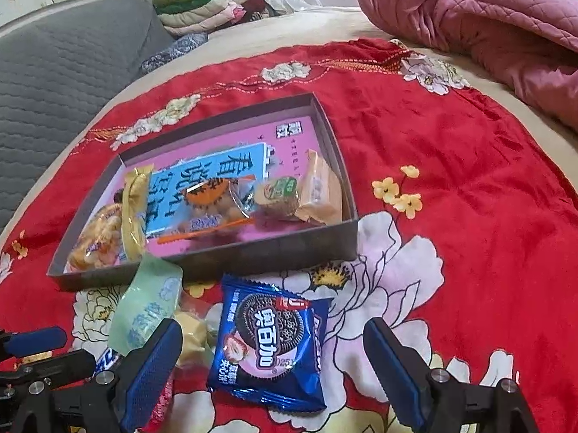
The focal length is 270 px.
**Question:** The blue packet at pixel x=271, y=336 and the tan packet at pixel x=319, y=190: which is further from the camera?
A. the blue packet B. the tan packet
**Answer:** B

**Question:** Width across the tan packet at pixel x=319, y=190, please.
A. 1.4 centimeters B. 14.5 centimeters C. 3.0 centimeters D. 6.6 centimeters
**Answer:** C

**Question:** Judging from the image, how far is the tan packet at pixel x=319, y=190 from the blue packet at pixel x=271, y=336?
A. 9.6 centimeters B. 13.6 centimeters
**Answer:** A

